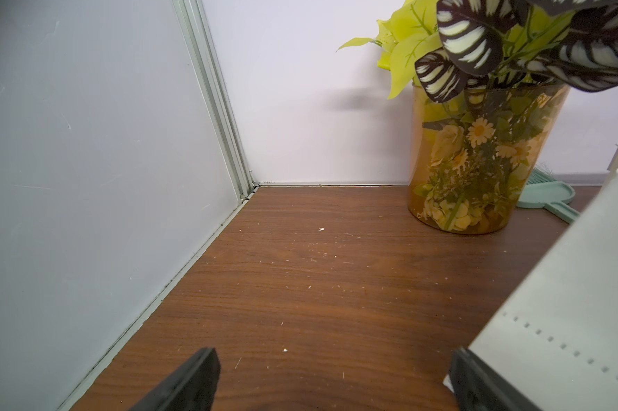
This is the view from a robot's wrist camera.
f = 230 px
Left or right: where is the green brush near (545, 194) relative to the jaws? Answer: right
Quick check: fingertips to the green brush near (545, 194), along the approach axis, how far in centimetres? Round it. Leave out the unit. Answer: 28
